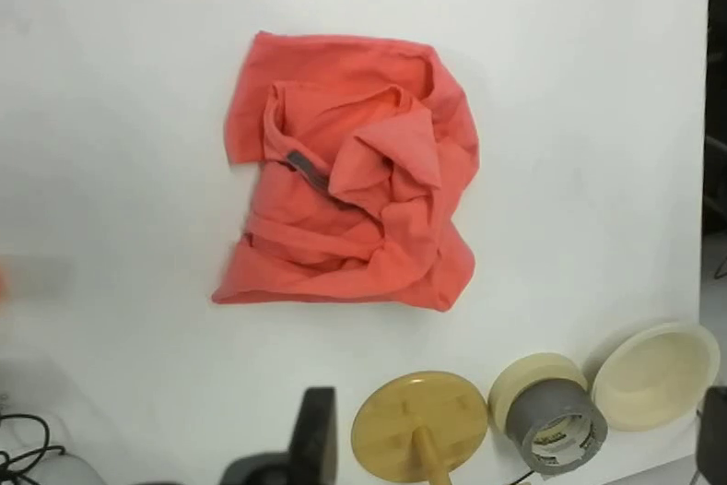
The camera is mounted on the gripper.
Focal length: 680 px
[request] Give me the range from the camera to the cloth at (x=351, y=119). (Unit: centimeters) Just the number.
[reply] 55.2
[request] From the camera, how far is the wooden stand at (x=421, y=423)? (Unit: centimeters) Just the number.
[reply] 77.6
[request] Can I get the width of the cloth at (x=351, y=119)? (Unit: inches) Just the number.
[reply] 7.1
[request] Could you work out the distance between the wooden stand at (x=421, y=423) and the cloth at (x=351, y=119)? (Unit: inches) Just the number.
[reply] 14.4
